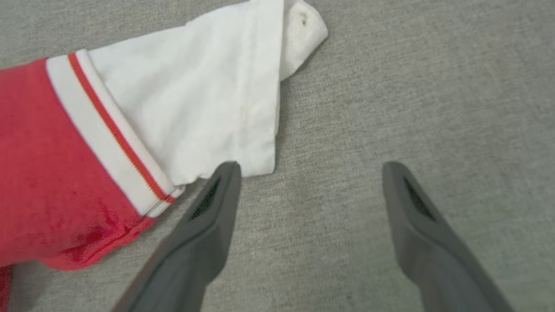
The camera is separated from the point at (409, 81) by 15.6 cm.
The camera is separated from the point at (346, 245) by 14.7 cm.
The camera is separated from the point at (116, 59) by 16.4 cm.
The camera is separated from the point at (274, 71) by 15.6 cm.
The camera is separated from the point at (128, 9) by 20.6 cm.
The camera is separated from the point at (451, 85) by 15.1 cm.
